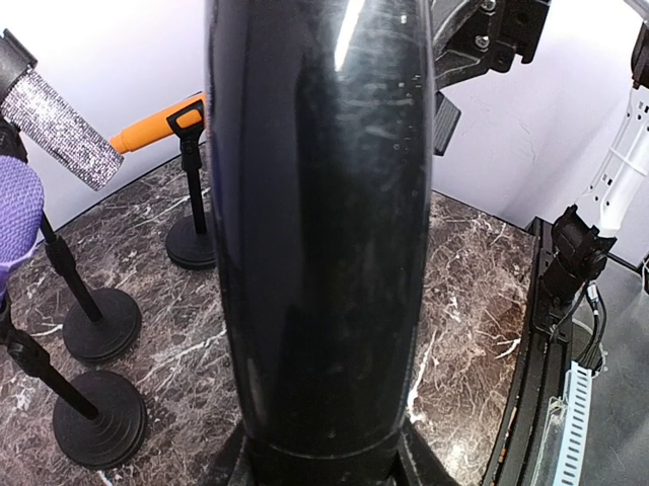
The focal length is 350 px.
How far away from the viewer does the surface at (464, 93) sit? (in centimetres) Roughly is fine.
roughly 58 centimetres
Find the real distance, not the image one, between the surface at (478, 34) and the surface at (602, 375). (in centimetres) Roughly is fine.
roughly 49 centimetres
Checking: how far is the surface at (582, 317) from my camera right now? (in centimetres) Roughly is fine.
roughly 43 centimetres
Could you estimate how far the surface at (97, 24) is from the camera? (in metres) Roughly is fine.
roughly 0.42 metres
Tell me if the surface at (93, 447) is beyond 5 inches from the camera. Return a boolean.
true
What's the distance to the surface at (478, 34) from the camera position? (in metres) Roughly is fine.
roughly 0.13 metres
